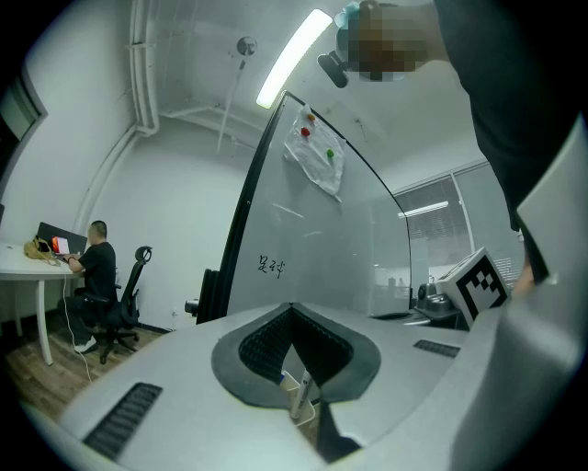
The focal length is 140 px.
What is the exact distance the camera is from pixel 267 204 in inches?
9.54

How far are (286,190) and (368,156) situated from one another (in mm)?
2825

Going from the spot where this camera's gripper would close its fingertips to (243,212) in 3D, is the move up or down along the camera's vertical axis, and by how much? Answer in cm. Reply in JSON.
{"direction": "up", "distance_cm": 9.0}

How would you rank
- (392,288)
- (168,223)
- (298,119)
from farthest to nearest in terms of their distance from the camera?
(168,223)
(392,288)
(298,119)

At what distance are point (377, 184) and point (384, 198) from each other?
0.094 m

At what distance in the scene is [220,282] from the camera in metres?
0.176

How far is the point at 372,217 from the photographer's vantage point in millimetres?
504

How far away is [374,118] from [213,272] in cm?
300.3

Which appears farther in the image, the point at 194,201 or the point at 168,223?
the point at 194,201

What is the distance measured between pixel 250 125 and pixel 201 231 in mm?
1969

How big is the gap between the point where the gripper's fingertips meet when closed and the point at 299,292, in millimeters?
152

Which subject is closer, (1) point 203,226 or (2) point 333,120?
(1) point 203,226

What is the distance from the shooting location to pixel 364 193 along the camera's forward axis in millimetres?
491

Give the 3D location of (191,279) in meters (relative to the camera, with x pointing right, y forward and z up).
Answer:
(-1.373, 1.607, -0.589)

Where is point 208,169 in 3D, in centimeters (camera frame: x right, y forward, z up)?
(-137.3, 193.6, 108.0)

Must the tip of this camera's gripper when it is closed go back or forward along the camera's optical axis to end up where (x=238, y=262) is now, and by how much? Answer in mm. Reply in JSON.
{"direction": "forward", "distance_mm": 89}

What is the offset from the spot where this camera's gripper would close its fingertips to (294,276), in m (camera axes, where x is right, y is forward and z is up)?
(-0.004, 0.142, -0.022)

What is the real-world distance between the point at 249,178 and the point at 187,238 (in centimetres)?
198.6

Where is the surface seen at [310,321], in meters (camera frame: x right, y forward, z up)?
(0.012, 0.083, -0.056)

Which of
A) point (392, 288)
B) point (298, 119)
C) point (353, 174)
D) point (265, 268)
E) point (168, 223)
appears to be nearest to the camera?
point (265, 268)

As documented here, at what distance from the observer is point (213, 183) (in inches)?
77.35

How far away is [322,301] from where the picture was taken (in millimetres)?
284

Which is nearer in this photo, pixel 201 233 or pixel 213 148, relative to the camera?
pixel 201 233

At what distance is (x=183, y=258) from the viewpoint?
5.204ft

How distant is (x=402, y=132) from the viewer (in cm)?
165.4

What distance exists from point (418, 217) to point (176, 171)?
136.53 inches

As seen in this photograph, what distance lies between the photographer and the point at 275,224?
245 mm
